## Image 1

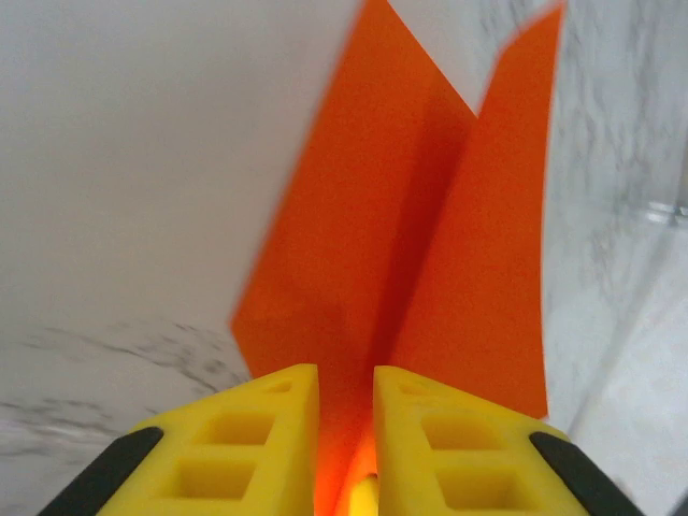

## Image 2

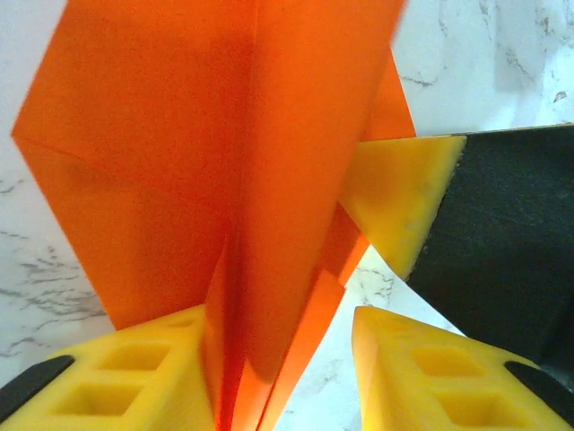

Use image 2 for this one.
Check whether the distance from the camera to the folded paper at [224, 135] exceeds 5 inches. no
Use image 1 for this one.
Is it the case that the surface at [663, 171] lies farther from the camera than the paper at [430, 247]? yes
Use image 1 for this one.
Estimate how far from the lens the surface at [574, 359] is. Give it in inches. 18.8 inches from the camera.
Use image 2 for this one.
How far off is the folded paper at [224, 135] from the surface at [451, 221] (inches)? Roughly 2.3 inches in a straight line.
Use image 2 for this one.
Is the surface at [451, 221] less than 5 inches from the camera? yes
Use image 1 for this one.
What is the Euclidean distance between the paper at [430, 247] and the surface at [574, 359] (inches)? About 15.9 inches.
